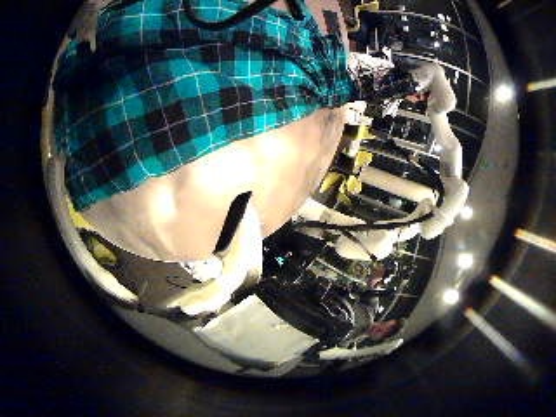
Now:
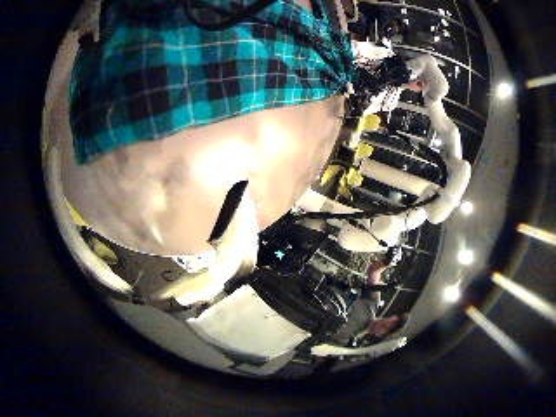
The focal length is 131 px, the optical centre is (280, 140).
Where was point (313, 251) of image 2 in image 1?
[312, 257]
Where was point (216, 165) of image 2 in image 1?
[222, 180]
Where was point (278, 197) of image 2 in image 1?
[279, 207]
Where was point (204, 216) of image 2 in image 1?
[209, 225]
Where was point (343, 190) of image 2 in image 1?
[342, 197]
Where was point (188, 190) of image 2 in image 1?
[196, 202]
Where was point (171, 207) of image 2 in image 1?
[179, 218]
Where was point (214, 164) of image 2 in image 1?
[220, 178]
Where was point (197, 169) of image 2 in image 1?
[204, 183]
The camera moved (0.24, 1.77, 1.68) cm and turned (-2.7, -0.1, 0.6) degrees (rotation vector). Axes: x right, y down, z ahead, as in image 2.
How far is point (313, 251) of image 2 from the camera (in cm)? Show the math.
Same point in image 1: (312, 257)
Lens distortion: too large to triangulate
Depth ≈ 38.7 cm
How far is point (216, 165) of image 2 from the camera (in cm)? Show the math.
Same point in image 1: (222, 180)
Lens distortion: small
Corrected for the turn = (222, 180) rotated by (2.7, 0.1, -0.6) degrees = (223, 174)
Shift in y = 174 - 165 = 9 px, too small to triangulate
Depth ≈ 18.2 cm
